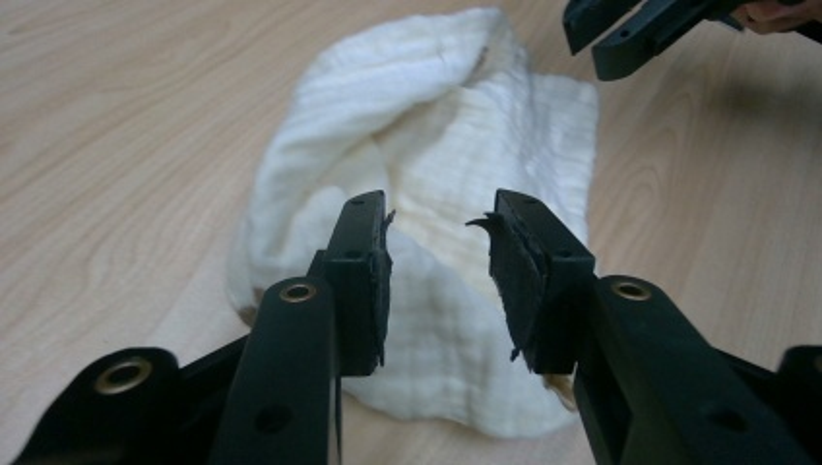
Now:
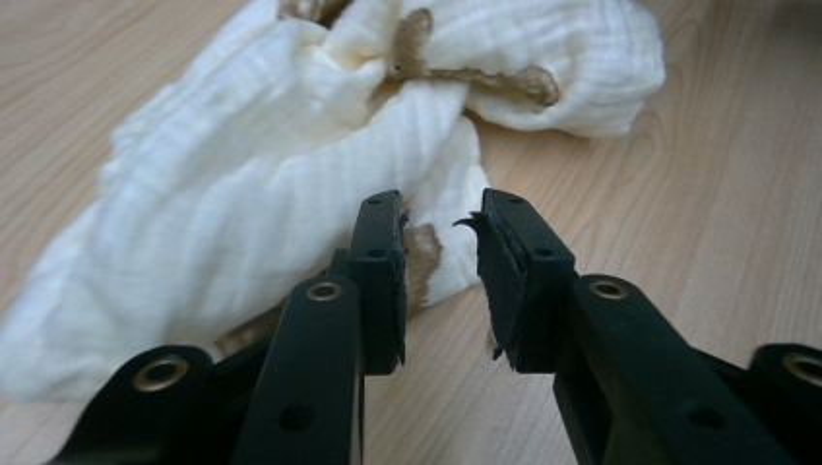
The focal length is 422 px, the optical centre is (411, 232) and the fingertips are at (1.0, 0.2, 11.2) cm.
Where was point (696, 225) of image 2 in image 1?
[686, 262]
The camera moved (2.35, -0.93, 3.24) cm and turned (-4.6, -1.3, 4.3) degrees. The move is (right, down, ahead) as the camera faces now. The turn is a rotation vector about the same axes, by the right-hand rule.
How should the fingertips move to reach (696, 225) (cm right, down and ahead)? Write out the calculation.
Match in image 1: (686, 262)
Lens distortion: small
With the camera's turn undone = (686, 262) rotated by (4.6, 1.3, -4.3) degrees = (700, 207)
Disparity in y = 207 − 225 = -18 px
Pixels from centre = 207 − 232 = -25 px
Depth = (focal length × move down − pixels from centre × move ahead) ÷ disparity = (422 × (-0.93) − (-25) × 3.24) ÷ (-18) = (-392.46 − (-81)) ÷ (-18) = -311.46 ÷ (-18) = 17.3 cm
Right of the camera = (x − centre x) × depth ÷ focal length = (696 − 411) × 17.3 ÷ 422 = 11.7 cm
Down from the camera = (y − centre y) × depth ÷ focal length = (225 − 232) × 17.3 ÷ 422 = -0.3 cm
From the fingertips = (right, down, depth) − fingertips = (11.7, -0.3, 17.3) − (1.0, 0.2, 11.2) = (10.7, -0.5, 6.1) cm
Is that point where the fingertips would close? no
